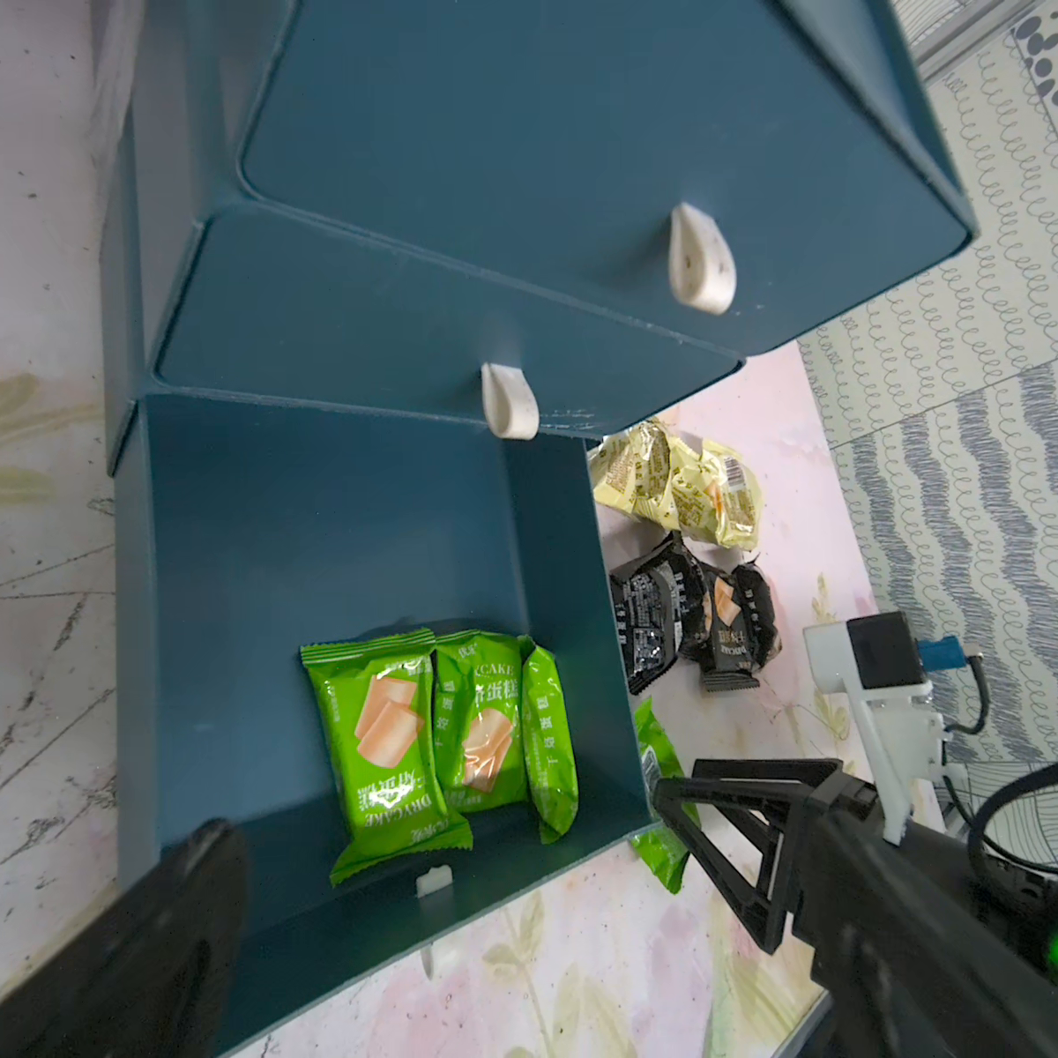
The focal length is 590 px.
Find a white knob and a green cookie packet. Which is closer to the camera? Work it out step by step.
White knob: pixel (701, 258), depth ≈ 13.0 cm
Green cookie packet: pixel (372, 681), depth ≈ 23.7 cm
Compare the depths: 13.0 < 23.7
Answer: white knob
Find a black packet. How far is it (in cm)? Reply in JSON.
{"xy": [659, 582], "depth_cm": 34.1}
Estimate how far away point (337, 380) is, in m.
0.174
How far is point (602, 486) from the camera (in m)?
0.359
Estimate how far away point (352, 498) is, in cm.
27.0
